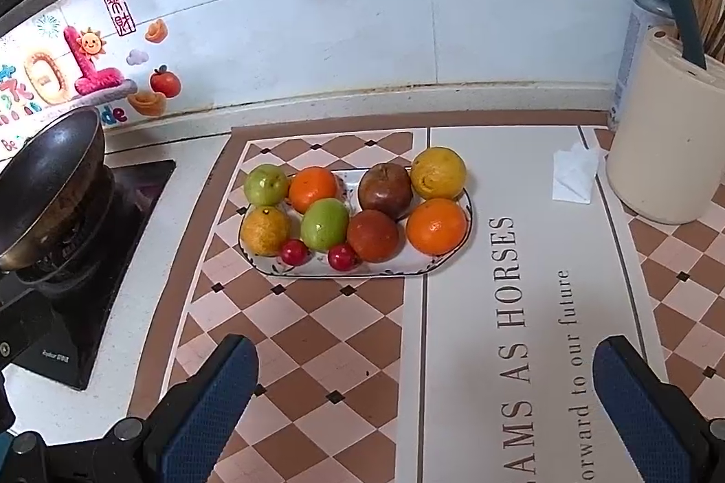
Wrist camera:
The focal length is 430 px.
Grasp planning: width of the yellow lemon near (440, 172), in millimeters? About 60mm.
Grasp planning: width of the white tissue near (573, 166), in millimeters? About 55mm.
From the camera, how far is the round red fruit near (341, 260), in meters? About 0.44m.
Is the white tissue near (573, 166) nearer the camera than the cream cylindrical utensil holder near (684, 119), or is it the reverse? The cream cylindrical utensil holder.
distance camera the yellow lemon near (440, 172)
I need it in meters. About 0.45m.
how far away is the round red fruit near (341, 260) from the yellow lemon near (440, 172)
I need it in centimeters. About 14cm.
